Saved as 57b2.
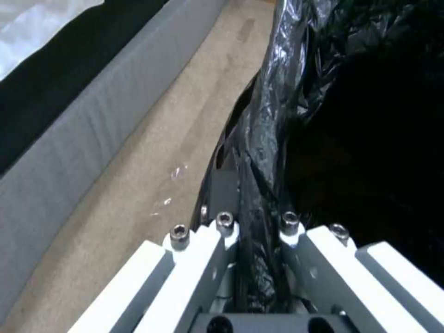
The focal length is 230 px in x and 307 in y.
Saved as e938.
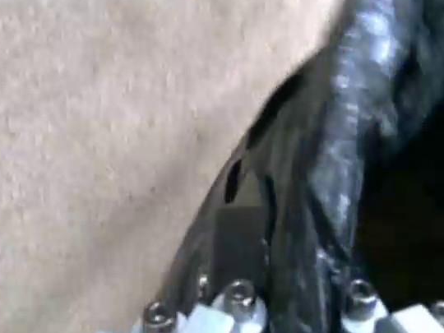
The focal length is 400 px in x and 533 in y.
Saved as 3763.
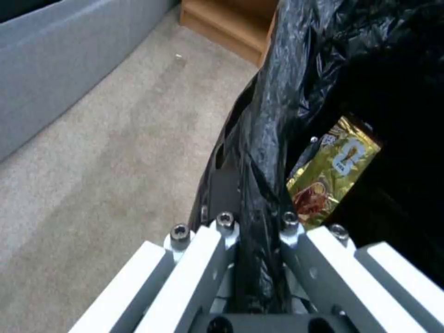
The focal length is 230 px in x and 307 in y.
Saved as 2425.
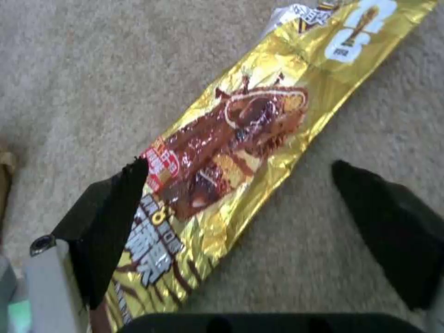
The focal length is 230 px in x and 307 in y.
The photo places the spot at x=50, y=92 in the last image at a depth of 19.6 centimetres.
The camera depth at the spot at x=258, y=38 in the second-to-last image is 101.0 centimetres.
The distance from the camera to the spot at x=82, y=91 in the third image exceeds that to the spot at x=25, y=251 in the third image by 21.0 centimetres.
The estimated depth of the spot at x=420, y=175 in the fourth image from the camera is 11.1 centimetres.
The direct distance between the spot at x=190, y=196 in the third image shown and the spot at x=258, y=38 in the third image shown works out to 70.0 centimetres.
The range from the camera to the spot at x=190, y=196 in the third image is 56.7 centimetres.
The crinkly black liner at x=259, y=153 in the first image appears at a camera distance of 10.7 centimetres.
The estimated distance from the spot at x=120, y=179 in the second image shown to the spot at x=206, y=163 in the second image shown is 7.9 centimetres.
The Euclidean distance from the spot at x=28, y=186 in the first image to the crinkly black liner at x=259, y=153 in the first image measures 46.1 centimetres.
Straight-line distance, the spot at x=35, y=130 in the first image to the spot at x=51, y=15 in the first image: 15.2 centimetres.
